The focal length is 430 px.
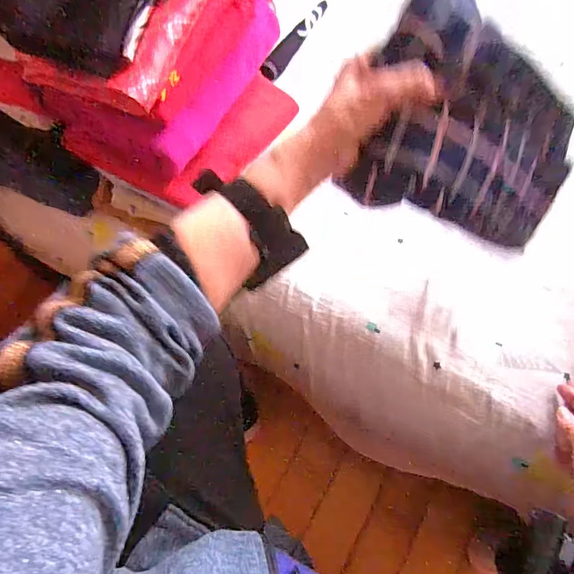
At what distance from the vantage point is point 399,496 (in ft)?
2.672

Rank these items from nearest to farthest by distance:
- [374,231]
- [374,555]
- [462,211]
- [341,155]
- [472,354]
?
[341,155] → [462,211] → [472,354] → [374,231] → [374,555]

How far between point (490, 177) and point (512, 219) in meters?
0.080

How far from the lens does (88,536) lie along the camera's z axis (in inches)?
7.77

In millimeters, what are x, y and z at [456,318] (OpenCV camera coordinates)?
(224, 42, 565)

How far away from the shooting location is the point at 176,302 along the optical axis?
29.0 cm

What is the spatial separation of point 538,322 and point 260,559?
465 mm

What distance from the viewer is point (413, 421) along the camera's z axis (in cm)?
55.9

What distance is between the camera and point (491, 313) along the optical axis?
1.866ft

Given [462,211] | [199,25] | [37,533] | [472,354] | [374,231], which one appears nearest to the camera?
[37,533]

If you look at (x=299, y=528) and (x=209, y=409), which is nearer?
(x=209, y=409)

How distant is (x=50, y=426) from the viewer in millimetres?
220

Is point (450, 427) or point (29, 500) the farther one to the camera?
point (450, 427)

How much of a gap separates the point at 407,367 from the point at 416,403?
0.050 meters

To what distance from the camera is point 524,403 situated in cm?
52.4

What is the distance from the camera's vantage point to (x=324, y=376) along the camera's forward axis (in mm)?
595

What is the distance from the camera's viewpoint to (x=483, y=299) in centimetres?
57.8

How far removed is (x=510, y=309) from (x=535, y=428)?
154 mm

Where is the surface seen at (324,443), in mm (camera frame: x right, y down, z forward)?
(77, 323, 881)

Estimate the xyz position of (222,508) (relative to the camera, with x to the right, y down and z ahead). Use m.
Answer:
(-0.071, 0.246, 0.477)

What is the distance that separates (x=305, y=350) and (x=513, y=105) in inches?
14.56

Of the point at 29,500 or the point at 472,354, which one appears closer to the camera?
the point at 29,500

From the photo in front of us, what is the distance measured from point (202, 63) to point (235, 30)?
67 millimetres
